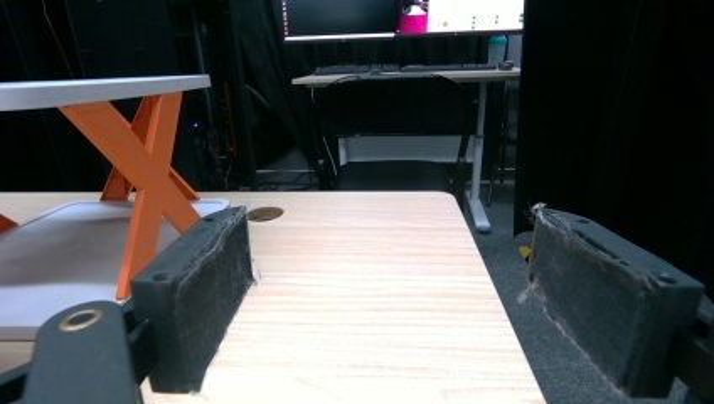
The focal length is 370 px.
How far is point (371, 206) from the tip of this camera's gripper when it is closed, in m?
0.377

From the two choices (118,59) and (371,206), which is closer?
(371,206)

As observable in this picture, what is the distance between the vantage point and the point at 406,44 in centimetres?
212.7

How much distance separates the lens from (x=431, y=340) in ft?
0.825

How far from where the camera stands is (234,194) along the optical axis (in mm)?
554

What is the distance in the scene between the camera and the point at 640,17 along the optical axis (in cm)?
101.9

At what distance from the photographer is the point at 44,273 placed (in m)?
0.334

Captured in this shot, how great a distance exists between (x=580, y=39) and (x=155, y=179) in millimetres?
1293

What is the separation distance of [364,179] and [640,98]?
2.902 feet

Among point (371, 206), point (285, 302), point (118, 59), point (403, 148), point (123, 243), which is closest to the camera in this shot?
point (285, 302)

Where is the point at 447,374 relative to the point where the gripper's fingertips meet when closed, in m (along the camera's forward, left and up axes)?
(0.112, -0.047, -0.100)

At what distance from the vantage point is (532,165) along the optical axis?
1.296 meters

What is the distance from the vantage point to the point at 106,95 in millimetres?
263

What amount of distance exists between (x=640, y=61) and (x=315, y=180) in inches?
73.09

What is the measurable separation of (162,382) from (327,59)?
2324 millimetres

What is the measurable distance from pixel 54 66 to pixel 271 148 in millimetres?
1246

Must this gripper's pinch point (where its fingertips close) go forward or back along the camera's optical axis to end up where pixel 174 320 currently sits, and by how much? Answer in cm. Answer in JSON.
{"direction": "back", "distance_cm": 4.9}

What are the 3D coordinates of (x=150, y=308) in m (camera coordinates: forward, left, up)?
(0.063, 0.036, -0.019)

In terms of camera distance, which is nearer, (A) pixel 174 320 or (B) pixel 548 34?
(A) pixel 174 320

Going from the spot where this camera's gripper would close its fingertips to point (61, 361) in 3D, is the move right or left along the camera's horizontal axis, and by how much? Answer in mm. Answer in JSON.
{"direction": "left", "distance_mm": 49}

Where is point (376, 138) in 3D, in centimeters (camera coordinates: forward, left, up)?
(201.7, -11.0, 34.5)

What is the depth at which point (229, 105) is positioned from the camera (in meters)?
2.066

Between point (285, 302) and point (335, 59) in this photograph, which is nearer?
point (285, 302)

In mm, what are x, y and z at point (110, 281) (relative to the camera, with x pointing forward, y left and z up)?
(313, 212, -69)

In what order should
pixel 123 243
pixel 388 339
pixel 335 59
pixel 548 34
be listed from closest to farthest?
pixel 388 339 < pixel 123 243 < pixel 548 34 < pixel 335 59

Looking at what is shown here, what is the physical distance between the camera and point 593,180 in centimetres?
122.9

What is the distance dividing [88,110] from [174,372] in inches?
9.97
